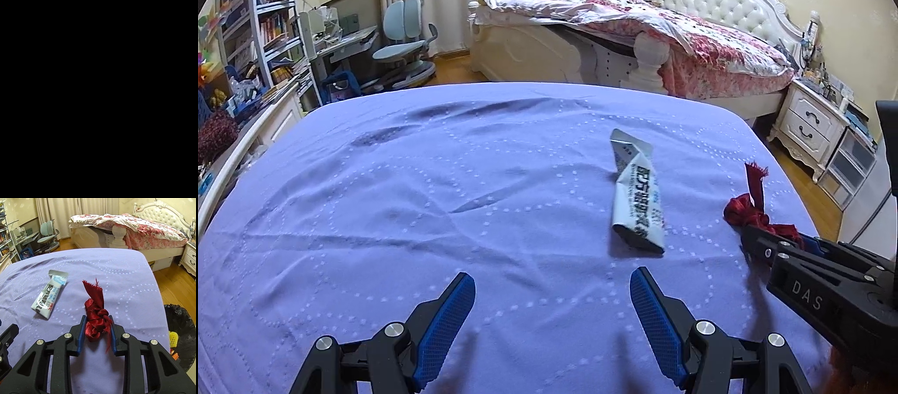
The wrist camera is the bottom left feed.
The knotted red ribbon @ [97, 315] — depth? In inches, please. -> It's roughly 4.4 in from the lens.
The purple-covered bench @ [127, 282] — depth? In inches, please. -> It's roughly 6.6 in from the lens.
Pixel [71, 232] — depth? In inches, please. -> It's roughly 64.9 in from the lens.
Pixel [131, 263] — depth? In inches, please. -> It's roughly 8.2 in from the lens.
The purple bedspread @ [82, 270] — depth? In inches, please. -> It's roughly 8.1 in from the lens.
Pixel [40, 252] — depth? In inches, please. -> It's roughly 68.6 in from the lens.
